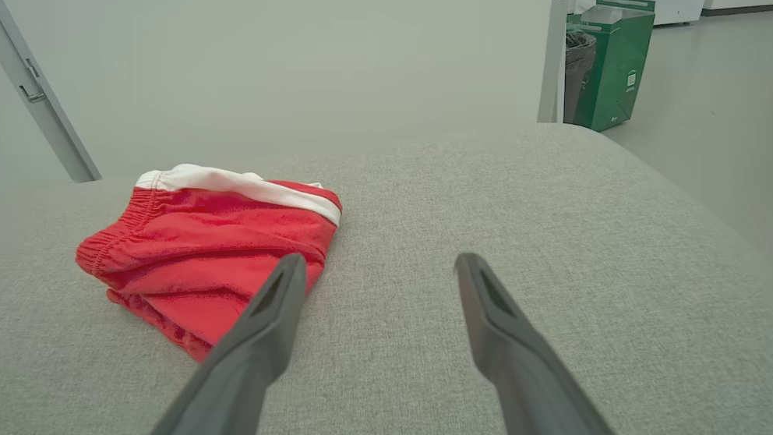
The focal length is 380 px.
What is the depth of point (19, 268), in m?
0.324
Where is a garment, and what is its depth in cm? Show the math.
Pixel: (206, 230)
Edges: (147, 321), (271, 181)
Apparent span = sqrt((271 - 147)^2 + (321 - 181)^2) = 187 px
True span ≈ 12.3 cm
Distance from the camera = focal length * true span / apparent span = 380 * 12.3 / 187 = 25.0 cm
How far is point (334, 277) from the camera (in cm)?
26.6
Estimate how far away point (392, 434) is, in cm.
19.1
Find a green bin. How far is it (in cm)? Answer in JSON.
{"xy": [618, 19], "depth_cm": 105.6}
